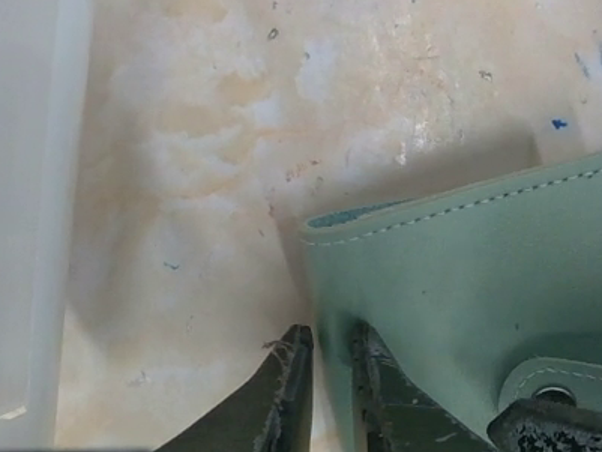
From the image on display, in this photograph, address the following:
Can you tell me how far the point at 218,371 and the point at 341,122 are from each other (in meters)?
0.06

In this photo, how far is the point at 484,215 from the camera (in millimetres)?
133

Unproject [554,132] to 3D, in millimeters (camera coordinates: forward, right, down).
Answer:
(152, 60, -22)

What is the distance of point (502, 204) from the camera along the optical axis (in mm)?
132

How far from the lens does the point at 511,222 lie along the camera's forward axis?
0.437 ft

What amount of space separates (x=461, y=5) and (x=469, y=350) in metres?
0.08

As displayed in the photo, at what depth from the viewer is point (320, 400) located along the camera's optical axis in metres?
0.16

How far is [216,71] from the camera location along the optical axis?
13.7 cm

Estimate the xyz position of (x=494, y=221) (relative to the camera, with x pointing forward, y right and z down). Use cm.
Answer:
(13.3, 4.0, -0.1)

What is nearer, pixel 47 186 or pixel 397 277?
pixel 47 186

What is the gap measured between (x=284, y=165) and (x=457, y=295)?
47 mm

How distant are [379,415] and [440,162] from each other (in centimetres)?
7.1

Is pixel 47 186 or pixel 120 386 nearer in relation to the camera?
pixel 47 186

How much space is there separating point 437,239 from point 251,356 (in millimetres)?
52

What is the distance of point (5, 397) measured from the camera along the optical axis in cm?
10.7

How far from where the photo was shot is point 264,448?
83 mm

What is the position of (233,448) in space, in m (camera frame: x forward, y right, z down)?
(0.083, -0.009, 0.029)

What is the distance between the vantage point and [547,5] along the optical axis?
0.475ft

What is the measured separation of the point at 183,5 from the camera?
5.25 inches

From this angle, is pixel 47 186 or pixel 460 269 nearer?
pixel 47 186
